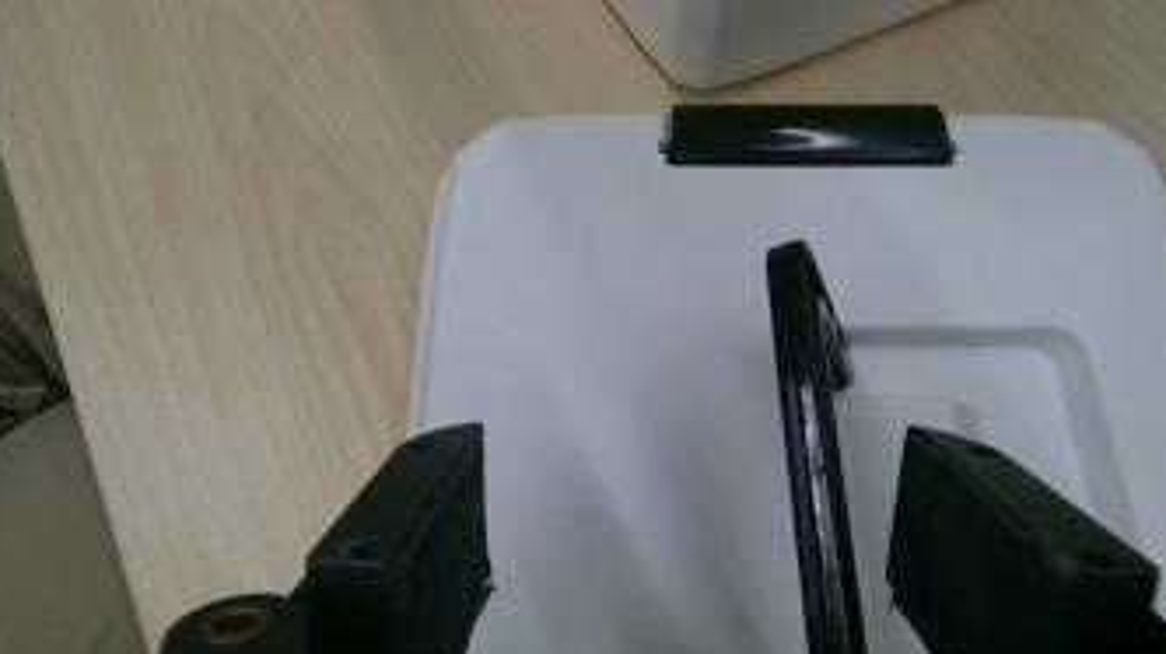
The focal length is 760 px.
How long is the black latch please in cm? Approx. 6.9 centimetres
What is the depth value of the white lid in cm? Approx. 16.8 centimetres
